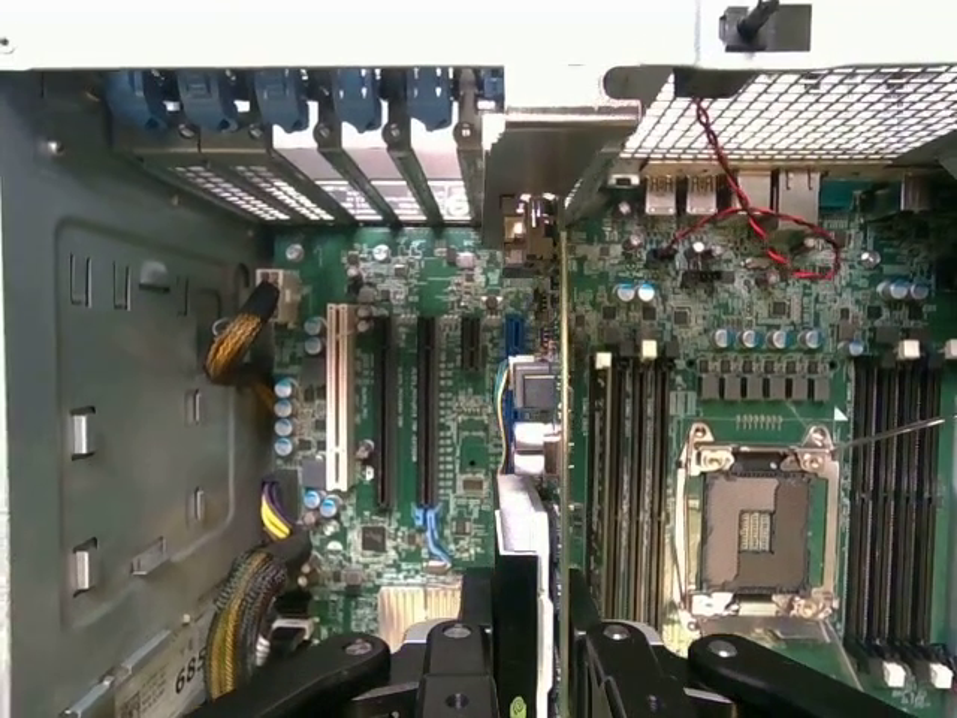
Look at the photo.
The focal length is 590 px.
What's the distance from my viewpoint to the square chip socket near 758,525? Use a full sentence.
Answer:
Relative to the camera, the square chip socket near 758,525 sits at a depth of 27.8cm.
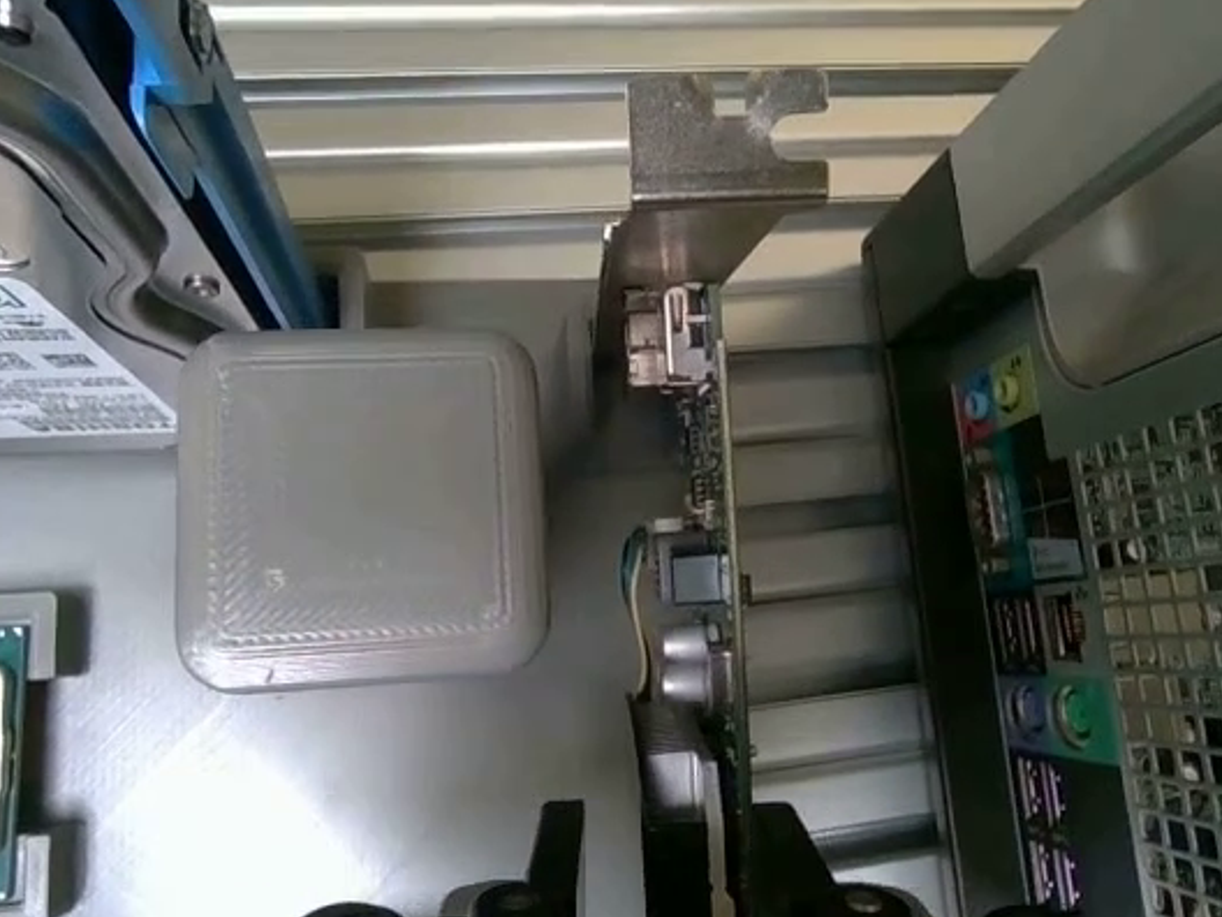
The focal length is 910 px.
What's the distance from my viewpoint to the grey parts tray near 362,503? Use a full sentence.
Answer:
Relative to the camera, the grey parts tray near 362,503 sits at a depth of 6.9cm.
